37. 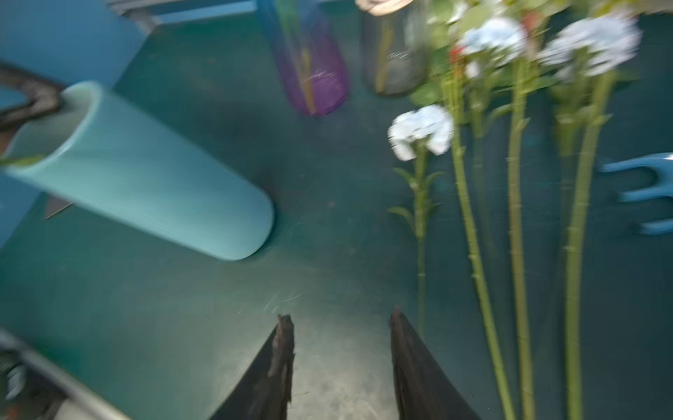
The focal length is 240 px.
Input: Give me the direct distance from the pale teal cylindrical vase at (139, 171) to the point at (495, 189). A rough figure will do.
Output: 35 cm.
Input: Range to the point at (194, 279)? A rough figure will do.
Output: 33 cm.
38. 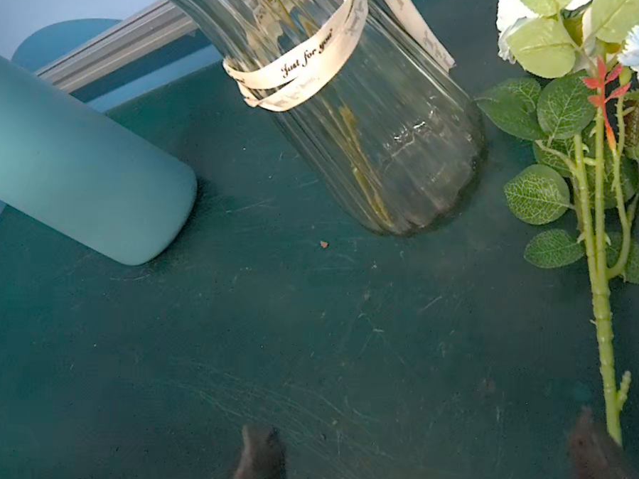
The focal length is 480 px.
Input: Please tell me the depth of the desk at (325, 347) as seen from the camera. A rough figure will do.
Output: 31 cm.
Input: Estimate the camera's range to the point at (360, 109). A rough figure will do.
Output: 23 cm.
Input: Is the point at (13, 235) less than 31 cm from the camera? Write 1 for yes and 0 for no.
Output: 0
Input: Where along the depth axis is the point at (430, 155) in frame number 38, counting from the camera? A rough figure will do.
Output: 26 cm.
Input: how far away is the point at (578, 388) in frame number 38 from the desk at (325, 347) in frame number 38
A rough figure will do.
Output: 15 cm.
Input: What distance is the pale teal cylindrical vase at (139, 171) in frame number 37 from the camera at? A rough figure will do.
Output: 18 cm.
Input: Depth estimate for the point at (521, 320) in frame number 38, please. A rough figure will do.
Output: 24 cm.
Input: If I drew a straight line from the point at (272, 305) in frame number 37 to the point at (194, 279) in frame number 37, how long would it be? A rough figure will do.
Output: 13 cm.
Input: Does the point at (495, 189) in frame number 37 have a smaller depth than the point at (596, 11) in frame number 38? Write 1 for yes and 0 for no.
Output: 0
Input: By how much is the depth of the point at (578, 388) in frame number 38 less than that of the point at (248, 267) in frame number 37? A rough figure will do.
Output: 12 cm.
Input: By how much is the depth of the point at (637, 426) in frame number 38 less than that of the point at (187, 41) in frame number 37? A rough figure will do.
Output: 42 cm.
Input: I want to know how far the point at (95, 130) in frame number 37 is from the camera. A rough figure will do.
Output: 15 cm.
